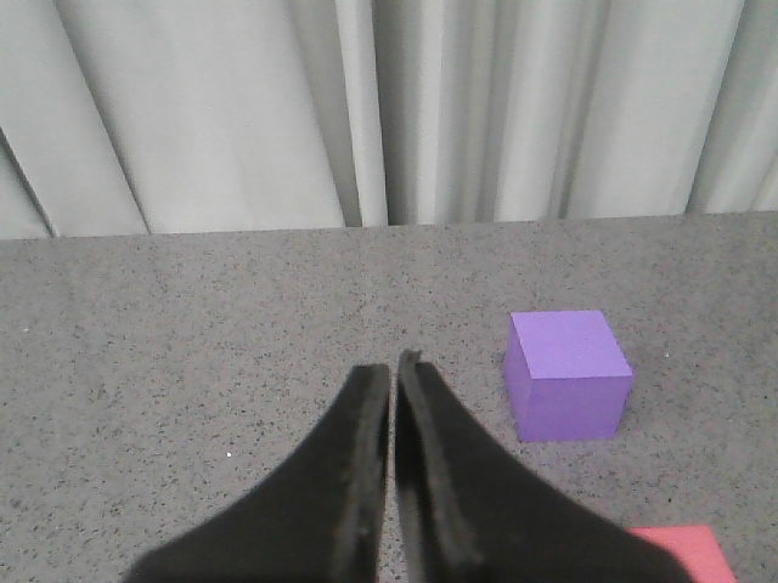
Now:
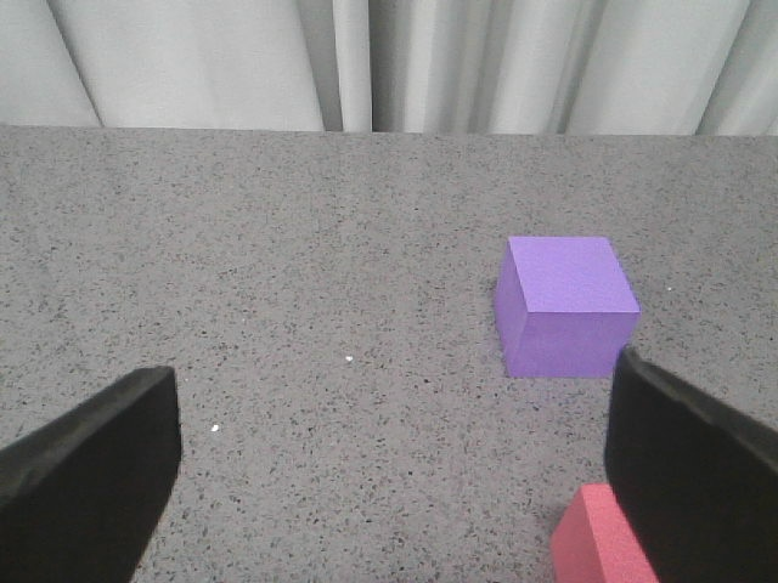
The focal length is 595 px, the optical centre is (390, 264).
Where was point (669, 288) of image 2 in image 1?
[666, 354]
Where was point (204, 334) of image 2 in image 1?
[244, 413]
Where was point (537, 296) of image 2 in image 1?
[540, 365]
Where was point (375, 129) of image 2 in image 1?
[390, 221]
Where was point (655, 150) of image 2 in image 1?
[648, 229]
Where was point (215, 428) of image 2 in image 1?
hidden
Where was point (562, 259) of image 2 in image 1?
[560, 330]
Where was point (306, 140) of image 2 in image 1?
[329, 236]
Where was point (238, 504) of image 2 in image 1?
hidden
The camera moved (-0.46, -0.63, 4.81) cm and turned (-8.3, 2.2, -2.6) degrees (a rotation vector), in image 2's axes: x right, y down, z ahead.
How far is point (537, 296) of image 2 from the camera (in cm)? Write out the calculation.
In image 1: (540, 365)
Lens distortion: small
Corrected for the turn = (540, 365) rotated by (8.3, -2.2, 2.6) degrees = (511, 283)
Disparity in x = 511 − 537 = -26 px
Pixels from centre = 511 − 390 = 121 px
Depth = (focal length × move right − pixels from centre × move ahead) ÷ disparity = (595 × (-0.46) − 121 × 4.81) ÷ (-26) = (-273.7 − 582.01) ÷ (-26) = -855.71 ÷ (-26) = 32.9 cm
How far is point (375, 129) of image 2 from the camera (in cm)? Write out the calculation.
In image 1: (390, 221)
Lens distortion: small
Corrected for the turn = (390, 221) rotated by (8.3, -2.2, 2.6) degrees = (371, 132)
Disparity in x = 371 − 375 = -4 px, too small to triangulate
Depth ≈ 58.2 cm
